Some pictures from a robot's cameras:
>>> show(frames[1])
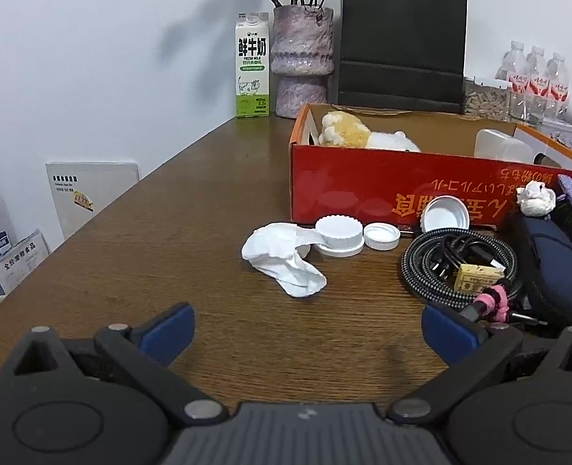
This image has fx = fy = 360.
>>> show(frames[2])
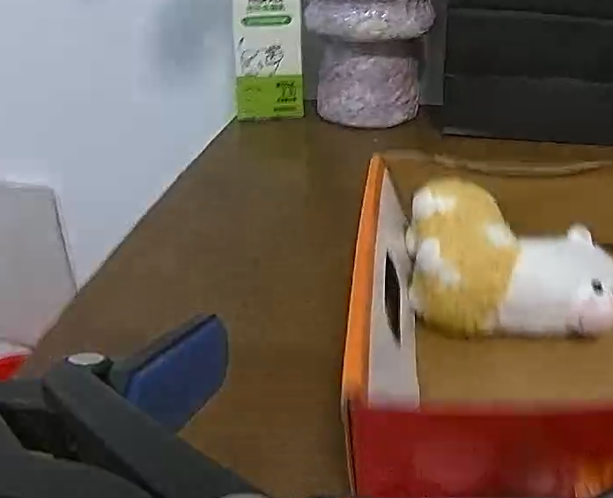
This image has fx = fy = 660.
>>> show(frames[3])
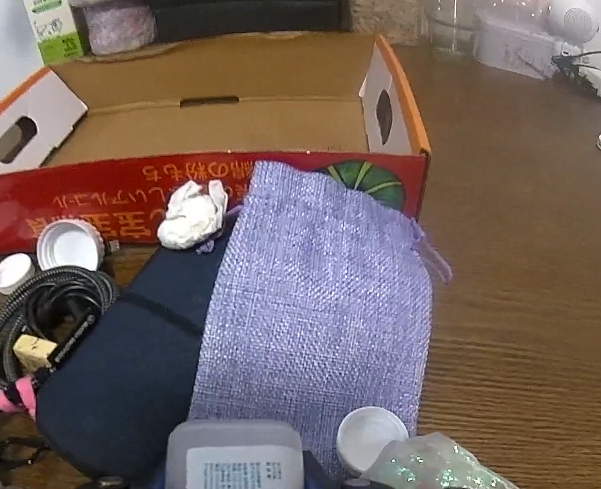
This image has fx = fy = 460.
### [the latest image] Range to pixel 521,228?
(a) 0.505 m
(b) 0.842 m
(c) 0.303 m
c

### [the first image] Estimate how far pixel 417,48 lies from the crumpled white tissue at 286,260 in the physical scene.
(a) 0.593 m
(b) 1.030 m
a

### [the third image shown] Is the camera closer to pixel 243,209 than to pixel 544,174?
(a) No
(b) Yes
b

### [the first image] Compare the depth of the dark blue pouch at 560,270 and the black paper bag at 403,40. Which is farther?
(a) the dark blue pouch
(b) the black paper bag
b

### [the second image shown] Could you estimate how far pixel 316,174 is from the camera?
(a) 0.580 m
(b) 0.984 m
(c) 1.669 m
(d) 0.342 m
a

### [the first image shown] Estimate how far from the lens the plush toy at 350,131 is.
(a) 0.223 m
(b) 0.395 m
b

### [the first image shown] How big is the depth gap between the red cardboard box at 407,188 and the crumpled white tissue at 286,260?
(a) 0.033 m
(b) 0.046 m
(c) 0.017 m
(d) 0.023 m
b

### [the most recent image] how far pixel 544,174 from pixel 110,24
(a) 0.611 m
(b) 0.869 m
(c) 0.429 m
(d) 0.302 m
a

